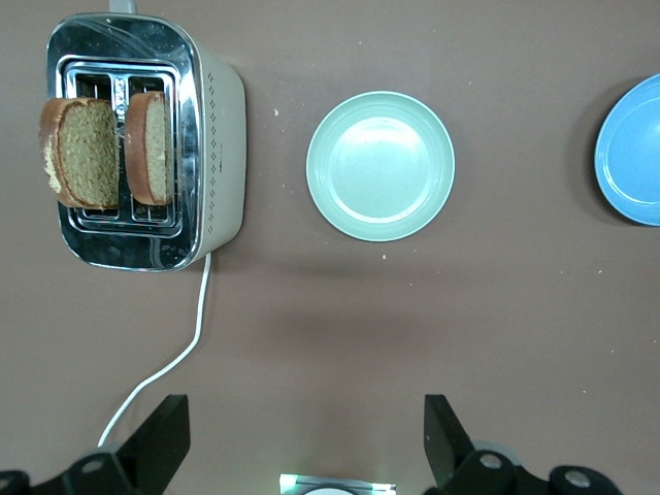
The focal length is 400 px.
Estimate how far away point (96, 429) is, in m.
0.674
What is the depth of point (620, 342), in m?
0.594
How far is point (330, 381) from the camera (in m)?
0.632
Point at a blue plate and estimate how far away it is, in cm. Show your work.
Pixel: (634, 155)
Opposite edges: (627, 92), (627, 218)
Size in pixels = 218 - 92 = 126 px
Physical size ≈ 16.2 cm
Distance = focal length · physical size / size in pixels = 400 · 16.2 / 126 = 51.4 cm
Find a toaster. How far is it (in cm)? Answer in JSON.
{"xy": [219, 155], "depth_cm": 44.1}
